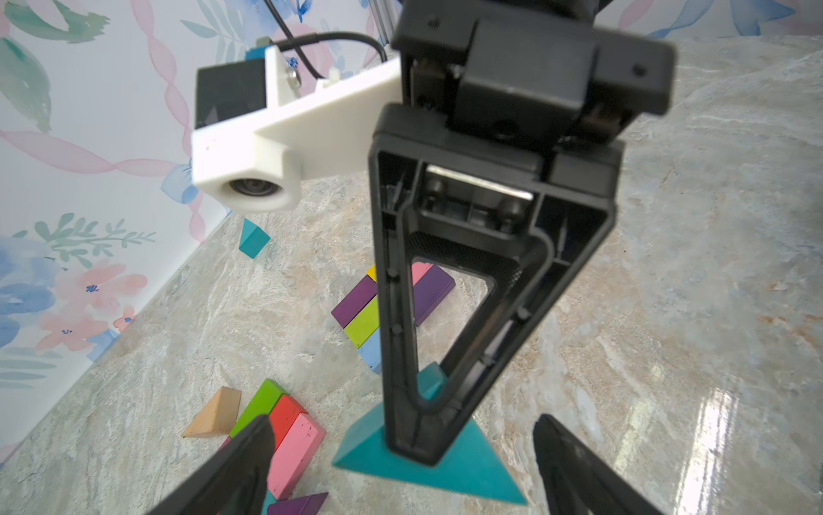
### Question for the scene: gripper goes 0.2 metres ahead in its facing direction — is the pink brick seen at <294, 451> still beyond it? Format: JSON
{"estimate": false}

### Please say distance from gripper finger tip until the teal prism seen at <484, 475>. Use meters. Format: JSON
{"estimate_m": 0.041}

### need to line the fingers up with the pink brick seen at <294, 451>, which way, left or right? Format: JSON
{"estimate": "left"}

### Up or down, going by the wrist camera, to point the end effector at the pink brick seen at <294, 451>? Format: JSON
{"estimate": "down"}

